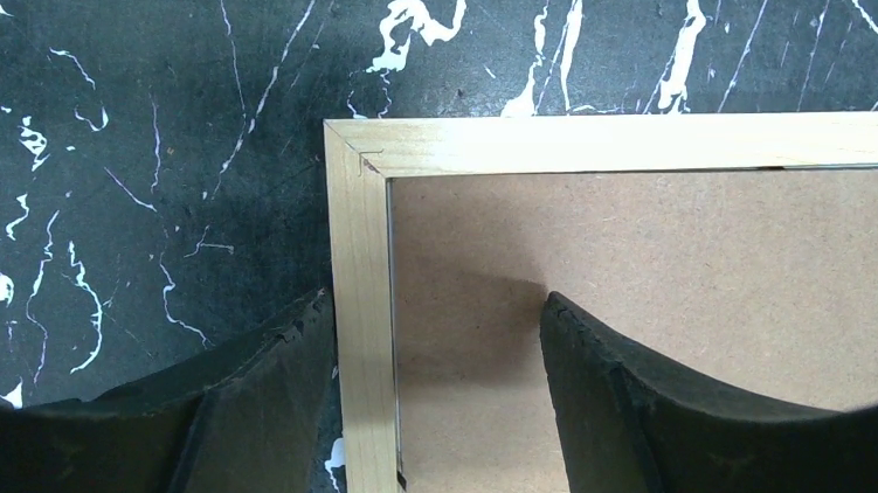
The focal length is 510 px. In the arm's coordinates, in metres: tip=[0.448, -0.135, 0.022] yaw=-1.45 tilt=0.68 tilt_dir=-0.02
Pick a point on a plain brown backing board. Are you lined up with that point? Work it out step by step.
Plain brown backing board: at (768, 273)
Spot straight below the gripper: (436, 300)
Error right in the image ≈ 0.103 m
Error up in the image ≈ 0.007 m
Image right, in the arm's axes = (cos(yaw), sin(yaw)) = (cos(-1.45), sin(-1.45)) = (0.121, -0.993)
Image up, in the arm's axes = (-sin(yaw), cos(yaw)) = (0.993, 0.121)
Move = error right × image right + error up × image up = 0.103 × (0.121, -0.993) + 0.007 × (0.993, 0.121) = (0.019, -0.101) m
New position = tip + move = (0.448, -0.135) + (0.019, -0.101) = (0.467, -0.236) m
Length of the move = √(0.019² + (-0.101)²) = 0.103 m
Lined up (within 0.02 m)? 0.103 ≥ 0.02, so no
